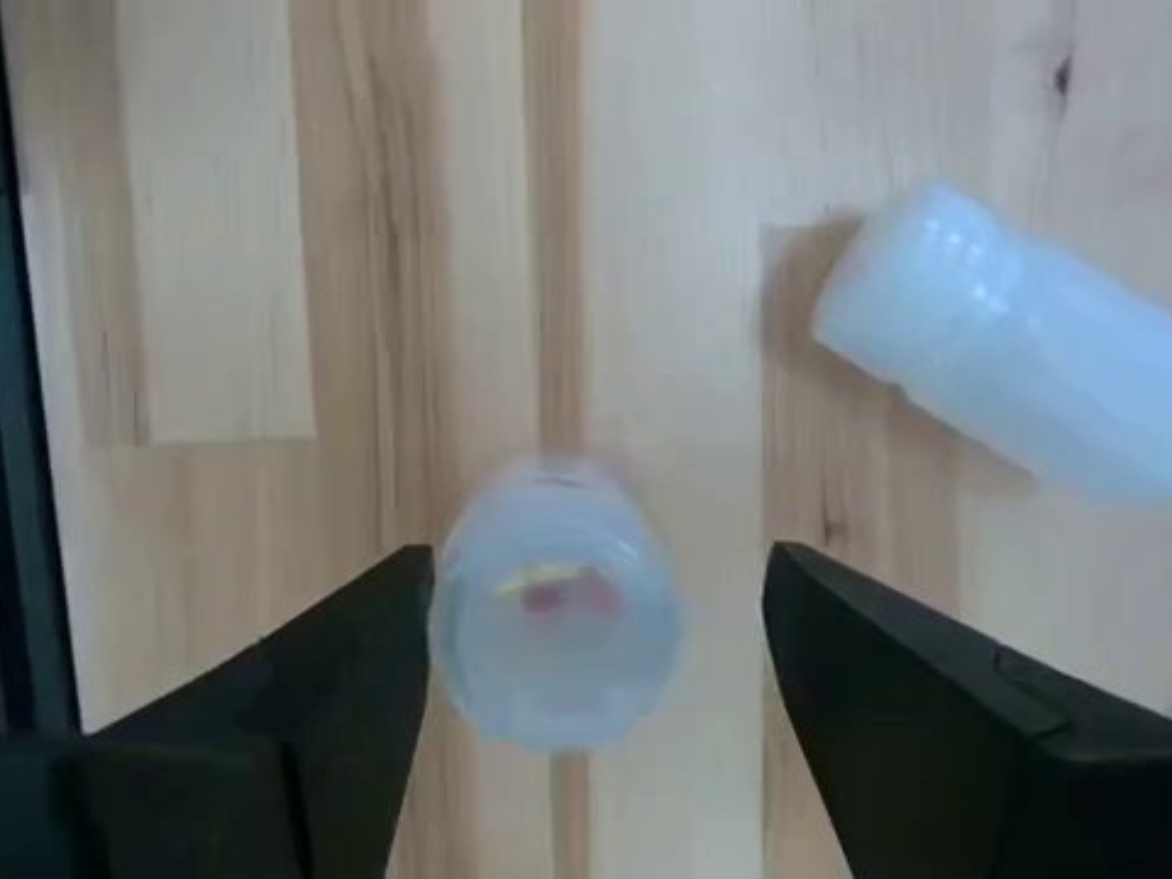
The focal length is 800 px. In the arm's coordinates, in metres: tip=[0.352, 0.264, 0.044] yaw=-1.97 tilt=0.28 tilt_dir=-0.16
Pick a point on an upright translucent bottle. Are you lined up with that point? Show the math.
Upright translucent bottle: pixel (557, 633)
Spot straight below the gripper: (603, 578)
Error right in the image: about -0.006 m
Error up in the image: about -0.005 m
Image right, in the arm's axes = (cos(yaw), sin(yaw)) = (cos(-1.97), sin(-1.97)) = (-0.389, -0.921)
Image up, in the arm's axes = (-sin(yaw), cos(yaw)) = (0.921, -0.389)
Move = error right * image right + error up * image up = -0.006 * (-0.389, -0.921) + (-0.005) * (0.921, -0.389) = (-0.002, 0.007) m
Goal = tip + move = (0.352, 0.264) + (-0.002, 0.007) = (0.350, 0.271) m
Distance to move = sqrt((-0.002)^2 + 0.007^2) = 0.007 m
Lined up (within 0.02 m)? 0.007 < 0.02, so yes
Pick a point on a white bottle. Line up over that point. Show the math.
White bottle: pixel (1034, 345)
Spot straight below the gripper: (603, 578)
Error right in the image: about 0.068 m
Error up in the image: about 0.033 m
Image right, in the arm's axes = (cos(yaw), sin(yaw)) = (cos(-1.97), sin(-1.97)) = (-0.389, -0.921)
Image up, in the arm's axes = (-sin(yaw), cos(yaw)) = (0.921, -0.389)
Move = error right * image right + error up * image up = 0.068 * (-0.389, -0.921) + 0.033 * (0.921, -0.389) = (0.004, -0.075) m
Goal = tip + move = (0.352, 0.264) + (0.004, -0.075) = (0.356, 0.189) m
Distance to move = sqrt(0.004^2 + (-0.075)^2) = 0.075 m
Lined up before moving (within 0.02 m)? 0.075 >= 0.02, so no
